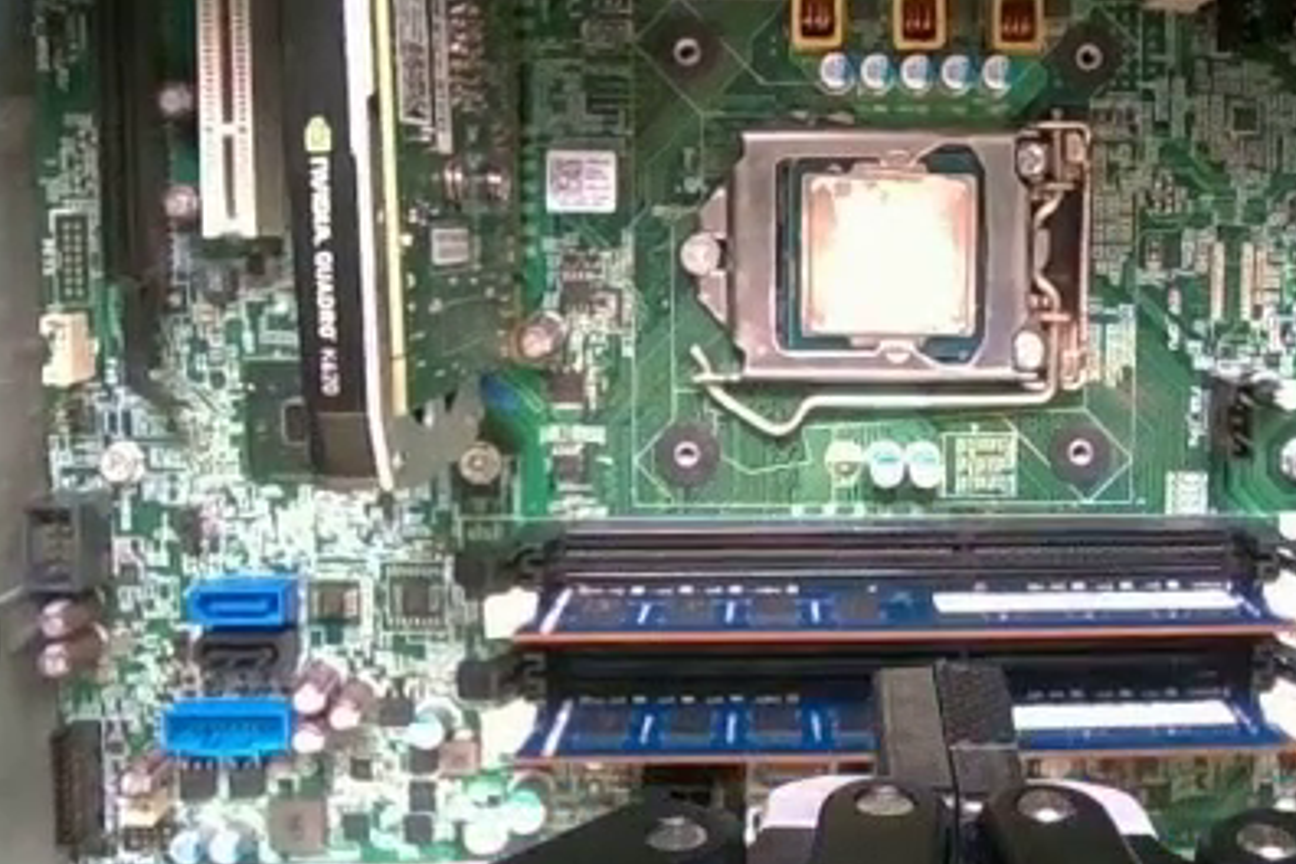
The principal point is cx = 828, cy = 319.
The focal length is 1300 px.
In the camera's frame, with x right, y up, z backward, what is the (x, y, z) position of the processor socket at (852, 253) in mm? (4, 12, -239)
